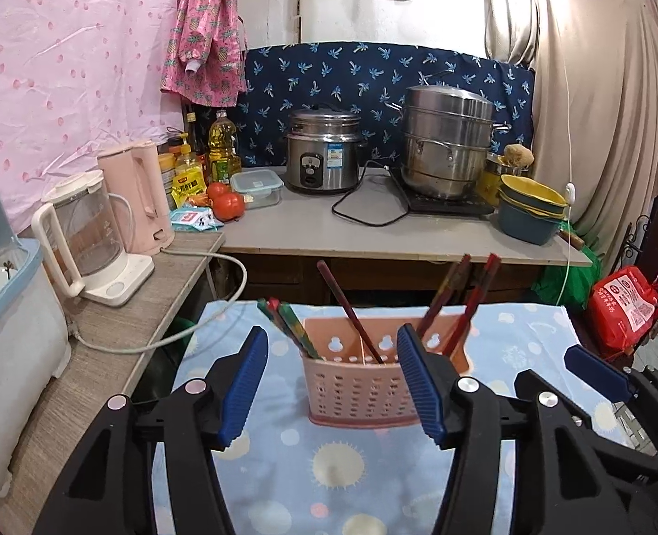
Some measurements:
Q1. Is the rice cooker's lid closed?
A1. Yes, it's closed.

Q2. Of the spot at pixel 568,208 and the spot at pixel 265,152, which is a longer way from the camera?
A2. spot at pixel 265,152

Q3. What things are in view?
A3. A pink basket with chopsticks, a blue tablecloth, a rice cooker, a steamer pot, a blender, a pink kettle, tomatoes, bottles, bowls and curtains are in view.

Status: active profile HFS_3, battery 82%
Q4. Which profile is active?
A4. The active profile is HFS_3.

Q5. For the log: distance between the spot at pixel 568,208 and the green-patterned chopsticks at 291,330 (centimetres)? Roughly is fine. Leave out the unit.
A5. 83

Q6. How far from the camera would you say the green-patterned chopsticks at 291,330 is (centimetres)? Roughly is fine. Leave out the unit.
A6. 20

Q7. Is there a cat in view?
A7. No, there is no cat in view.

